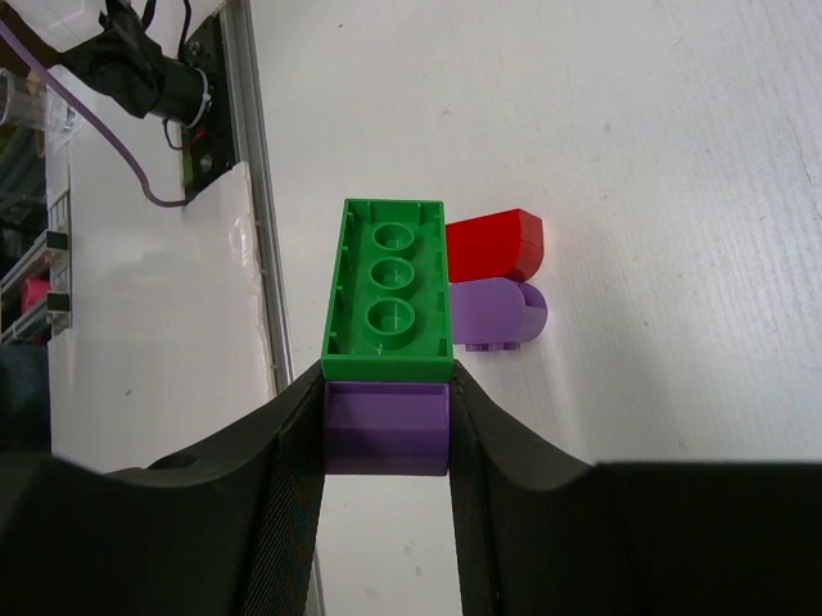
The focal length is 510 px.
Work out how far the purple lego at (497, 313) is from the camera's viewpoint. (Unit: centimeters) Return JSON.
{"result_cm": 29.5}
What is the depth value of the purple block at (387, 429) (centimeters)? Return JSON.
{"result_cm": 12.2}
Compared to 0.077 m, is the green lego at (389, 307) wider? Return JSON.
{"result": false}
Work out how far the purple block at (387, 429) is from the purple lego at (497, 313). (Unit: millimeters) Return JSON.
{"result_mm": 184}
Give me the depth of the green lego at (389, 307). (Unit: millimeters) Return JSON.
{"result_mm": 139}
